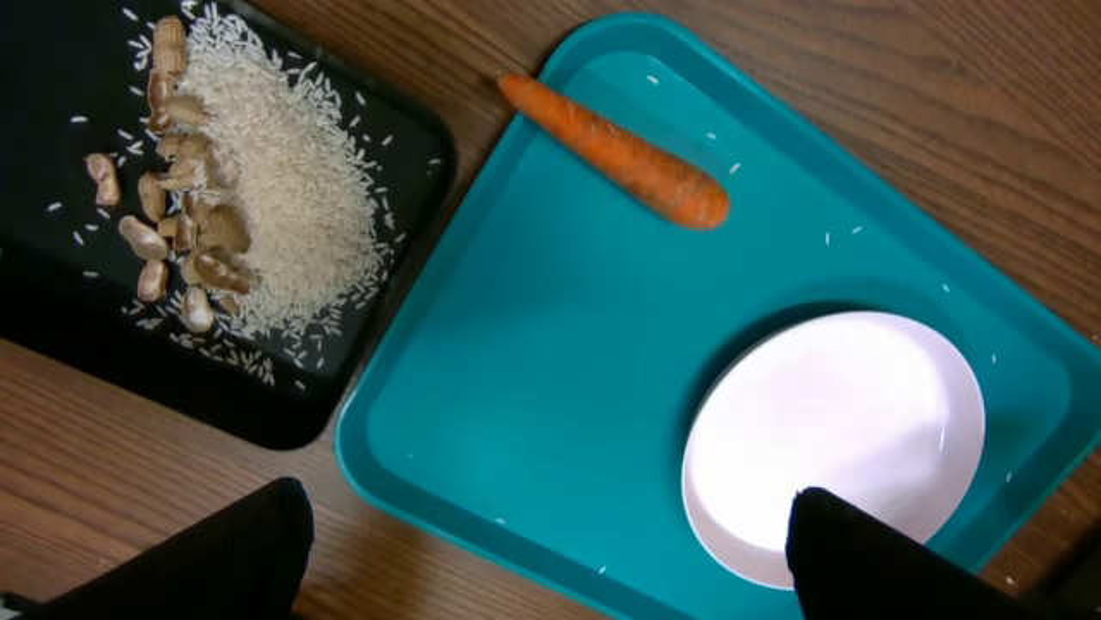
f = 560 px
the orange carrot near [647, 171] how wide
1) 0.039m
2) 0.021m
2
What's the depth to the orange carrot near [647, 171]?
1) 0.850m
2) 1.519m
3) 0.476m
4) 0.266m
4
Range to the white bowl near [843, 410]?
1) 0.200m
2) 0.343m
2
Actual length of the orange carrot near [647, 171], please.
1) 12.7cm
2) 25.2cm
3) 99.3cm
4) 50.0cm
1
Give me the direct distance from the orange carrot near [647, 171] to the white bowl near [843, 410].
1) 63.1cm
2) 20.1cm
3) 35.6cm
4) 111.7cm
2
